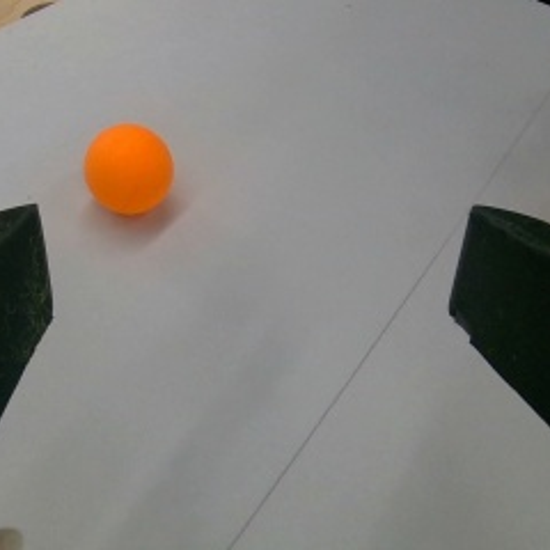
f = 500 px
object width the orange ball at (127, 156): 0.037 metres
